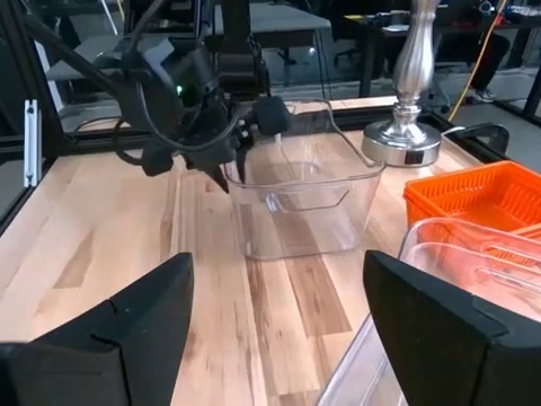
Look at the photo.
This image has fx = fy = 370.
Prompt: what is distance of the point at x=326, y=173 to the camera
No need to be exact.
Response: around 582 mm

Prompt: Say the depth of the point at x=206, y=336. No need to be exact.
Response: around 331 mm

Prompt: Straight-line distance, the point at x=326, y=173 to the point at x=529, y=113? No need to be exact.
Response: around 3336 mm

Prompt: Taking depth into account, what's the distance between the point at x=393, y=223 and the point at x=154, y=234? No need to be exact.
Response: around 305 mm

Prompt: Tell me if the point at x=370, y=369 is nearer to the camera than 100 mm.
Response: no

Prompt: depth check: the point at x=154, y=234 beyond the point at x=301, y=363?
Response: yes

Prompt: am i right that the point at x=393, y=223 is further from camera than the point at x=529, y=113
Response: no

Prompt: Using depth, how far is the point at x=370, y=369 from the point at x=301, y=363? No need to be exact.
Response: around 56 mm

